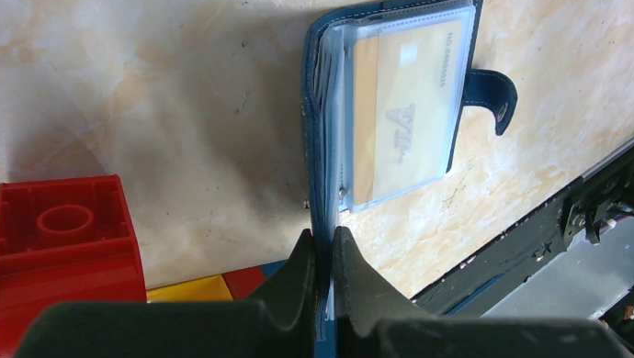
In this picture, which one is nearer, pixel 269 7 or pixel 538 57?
pixel 269 7

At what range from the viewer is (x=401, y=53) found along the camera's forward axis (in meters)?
0.16

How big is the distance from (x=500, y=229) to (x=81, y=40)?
1.083 feet

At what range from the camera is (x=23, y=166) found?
12.9cm

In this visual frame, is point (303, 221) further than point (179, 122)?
Yes

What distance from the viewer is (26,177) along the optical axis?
5.17 inches

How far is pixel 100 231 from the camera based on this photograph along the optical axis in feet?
0.37

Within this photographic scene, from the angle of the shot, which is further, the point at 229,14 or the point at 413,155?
the point at 413,155

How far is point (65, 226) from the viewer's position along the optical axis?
0.11 m

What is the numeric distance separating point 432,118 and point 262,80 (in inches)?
3.43

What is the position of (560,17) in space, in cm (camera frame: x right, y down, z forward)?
(14.1, -9.3, 22.4)

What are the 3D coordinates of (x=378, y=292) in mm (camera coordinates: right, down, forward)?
(13, 25, 86)

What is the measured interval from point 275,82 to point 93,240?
8.5 cm

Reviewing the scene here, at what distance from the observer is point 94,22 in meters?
0.12

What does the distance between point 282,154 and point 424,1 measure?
9.0 centimetres

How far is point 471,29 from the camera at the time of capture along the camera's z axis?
0.582 feet

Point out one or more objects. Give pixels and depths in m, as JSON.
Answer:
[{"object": "gold card", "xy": [405, 117], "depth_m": 0.185}, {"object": "red brick", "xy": [61, 240], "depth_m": 0.106}]

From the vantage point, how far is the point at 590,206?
0.39 metres
